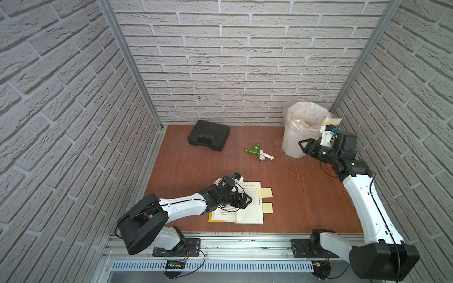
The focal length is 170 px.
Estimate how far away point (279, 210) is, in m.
0.864
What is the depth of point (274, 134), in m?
1.199
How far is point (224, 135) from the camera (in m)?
1.098
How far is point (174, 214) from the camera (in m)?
0.487
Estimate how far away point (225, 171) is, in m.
1.005
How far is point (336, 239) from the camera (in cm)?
57.1
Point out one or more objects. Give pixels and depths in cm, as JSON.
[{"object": "green white toy faucet", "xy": [256, 150], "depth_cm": 107.8}, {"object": "black plastic tool case", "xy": [214, 135], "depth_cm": 108.9}]
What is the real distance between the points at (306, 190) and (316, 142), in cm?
38.5
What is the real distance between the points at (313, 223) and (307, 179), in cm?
23.9
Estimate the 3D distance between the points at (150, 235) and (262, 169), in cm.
70.5
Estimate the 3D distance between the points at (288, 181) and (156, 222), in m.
0.742
